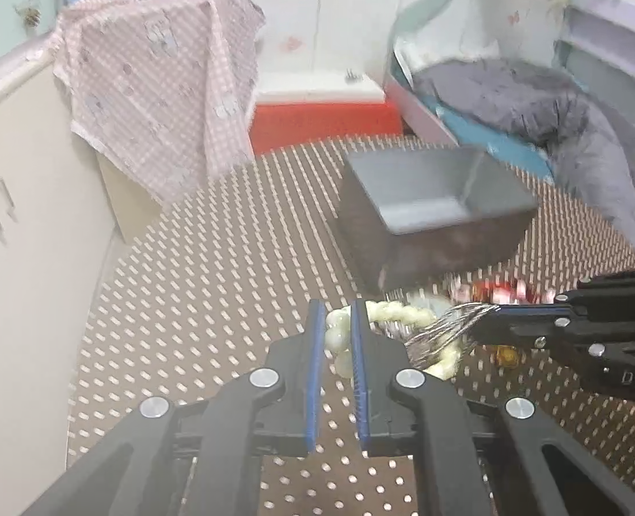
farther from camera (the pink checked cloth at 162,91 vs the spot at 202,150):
spot at 202,150
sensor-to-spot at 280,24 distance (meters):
1.362
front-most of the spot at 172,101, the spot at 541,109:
spot at 172,101
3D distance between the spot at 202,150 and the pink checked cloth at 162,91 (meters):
0.212
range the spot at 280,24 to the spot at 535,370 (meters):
1.655
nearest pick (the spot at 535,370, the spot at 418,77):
spot at 535,370
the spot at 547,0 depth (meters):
1.312
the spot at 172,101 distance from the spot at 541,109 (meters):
1.201
